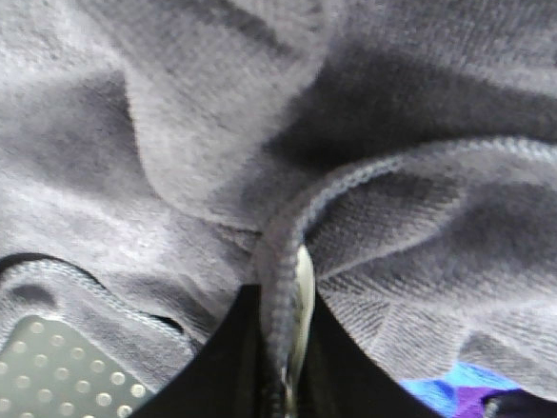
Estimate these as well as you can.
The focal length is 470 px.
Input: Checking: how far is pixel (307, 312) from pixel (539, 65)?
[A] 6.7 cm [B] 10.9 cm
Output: [A]
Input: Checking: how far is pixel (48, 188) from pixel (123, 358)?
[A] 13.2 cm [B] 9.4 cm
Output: [B]
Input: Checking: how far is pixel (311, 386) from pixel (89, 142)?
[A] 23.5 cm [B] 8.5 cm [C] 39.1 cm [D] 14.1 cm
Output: [B]
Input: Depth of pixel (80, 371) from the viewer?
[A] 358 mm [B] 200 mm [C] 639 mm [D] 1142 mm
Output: [B]
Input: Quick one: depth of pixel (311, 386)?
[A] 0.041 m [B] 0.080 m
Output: [B]
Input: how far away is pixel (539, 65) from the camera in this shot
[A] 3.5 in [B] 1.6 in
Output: [A]
